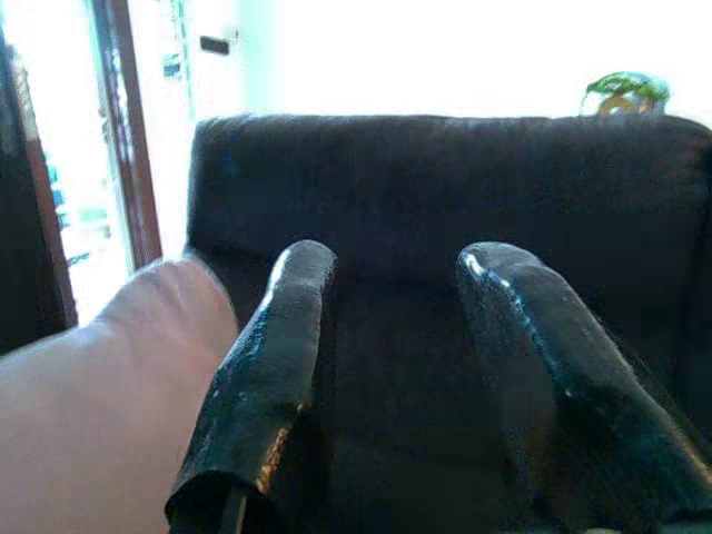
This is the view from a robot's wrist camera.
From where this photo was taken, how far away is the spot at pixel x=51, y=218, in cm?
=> Roughly 116.1 cm.
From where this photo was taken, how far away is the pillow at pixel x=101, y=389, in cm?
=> Roughly 33.0 cm.
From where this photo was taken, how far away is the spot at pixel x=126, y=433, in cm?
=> Roughly 32.4 cm.
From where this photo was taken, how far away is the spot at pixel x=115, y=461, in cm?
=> Roughly 31.3 cm.
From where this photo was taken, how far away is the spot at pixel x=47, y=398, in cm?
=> Roughly 31.0 cm.
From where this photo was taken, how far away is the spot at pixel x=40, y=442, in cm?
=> Roughly 29.3 cm.
